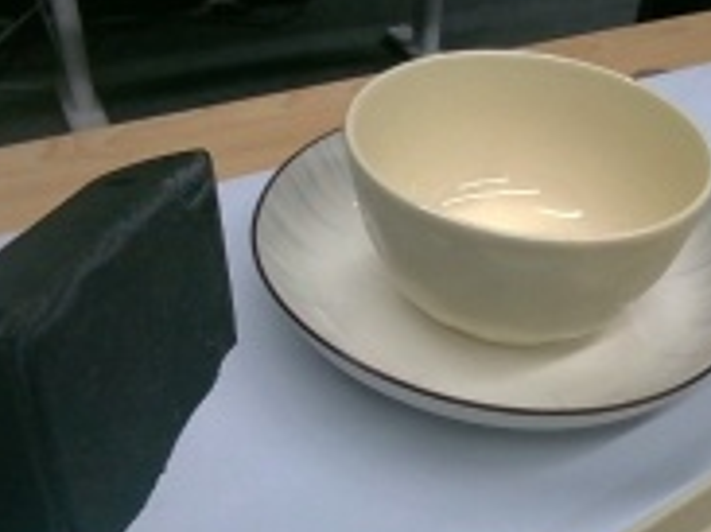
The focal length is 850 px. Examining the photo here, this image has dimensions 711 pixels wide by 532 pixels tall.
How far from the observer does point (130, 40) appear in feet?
6.766

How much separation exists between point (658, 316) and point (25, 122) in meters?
1.678

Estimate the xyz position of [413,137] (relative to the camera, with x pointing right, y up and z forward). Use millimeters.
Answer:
(22, 47, 313)

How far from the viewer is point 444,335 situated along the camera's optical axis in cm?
29.5

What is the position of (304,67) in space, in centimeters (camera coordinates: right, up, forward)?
(-10.8, 45.4, 197.8)

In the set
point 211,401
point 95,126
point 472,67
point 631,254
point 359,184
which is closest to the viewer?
point 631,254

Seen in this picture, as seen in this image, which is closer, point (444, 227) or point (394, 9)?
point (444, 227)

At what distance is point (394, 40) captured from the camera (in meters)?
2.048

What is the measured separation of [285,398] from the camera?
28.0cm

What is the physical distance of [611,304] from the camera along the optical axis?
0.836 ft

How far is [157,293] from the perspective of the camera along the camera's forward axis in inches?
3.10

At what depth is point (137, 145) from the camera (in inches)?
17.44

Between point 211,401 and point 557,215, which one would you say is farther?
point 557,215

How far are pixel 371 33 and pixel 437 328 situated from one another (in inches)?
75.43

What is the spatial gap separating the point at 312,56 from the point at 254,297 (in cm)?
178.3

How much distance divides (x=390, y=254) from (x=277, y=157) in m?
0.183

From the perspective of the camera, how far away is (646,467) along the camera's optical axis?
25.3 centimetres
